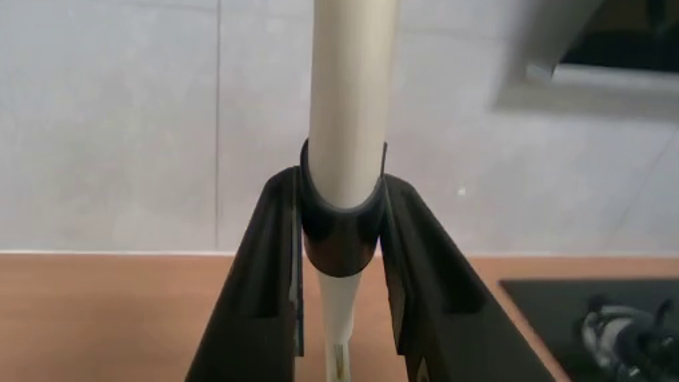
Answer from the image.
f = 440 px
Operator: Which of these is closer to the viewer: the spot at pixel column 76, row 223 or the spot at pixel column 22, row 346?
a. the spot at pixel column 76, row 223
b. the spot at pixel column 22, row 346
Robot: b. the spot at pixel column 22, row 346
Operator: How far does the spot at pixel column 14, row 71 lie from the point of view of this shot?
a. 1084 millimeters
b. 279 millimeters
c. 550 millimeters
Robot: c. 550 millimeters
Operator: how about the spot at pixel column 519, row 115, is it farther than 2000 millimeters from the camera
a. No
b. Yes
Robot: a. No
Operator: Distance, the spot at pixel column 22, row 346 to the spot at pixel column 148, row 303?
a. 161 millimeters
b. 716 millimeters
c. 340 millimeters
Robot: a. 161 millimeters
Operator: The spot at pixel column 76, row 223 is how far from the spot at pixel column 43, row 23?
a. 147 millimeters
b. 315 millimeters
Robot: b. 315 millimeters
